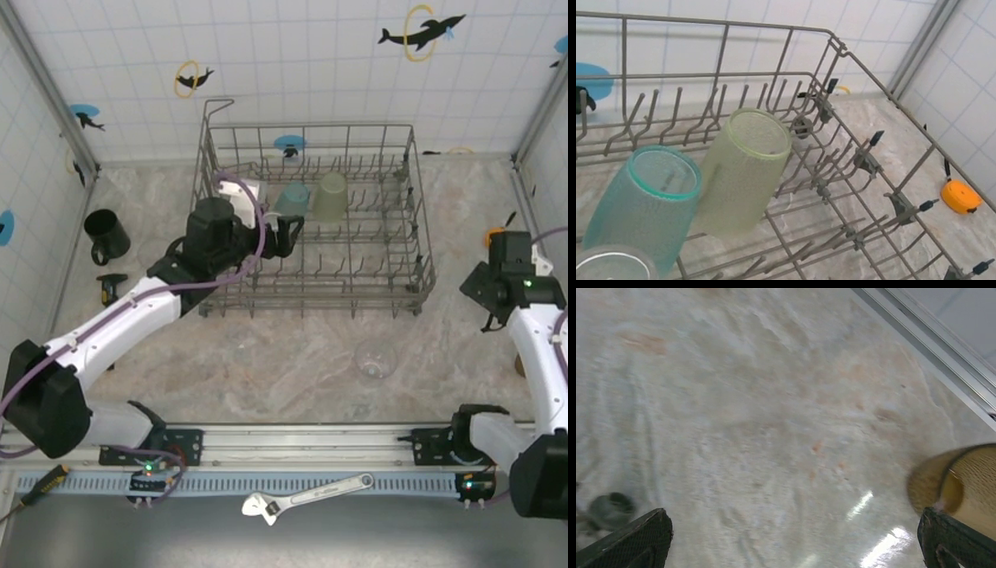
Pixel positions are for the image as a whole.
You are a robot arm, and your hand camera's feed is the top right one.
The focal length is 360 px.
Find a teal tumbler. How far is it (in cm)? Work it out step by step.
Location: (643, 205)
Edges: (606, 189), (692, 221)
Apparent size = √((692 − 606)² + (221 − 189)²) = 92 px
Physical size ≈ 6.6 cm
Depth = focal length × physical size / apparent size = 360 × 6.6 / 92 = 25.8 cm
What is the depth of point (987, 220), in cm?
59.9
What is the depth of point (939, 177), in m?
0.635
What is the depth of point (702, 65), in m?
0.531
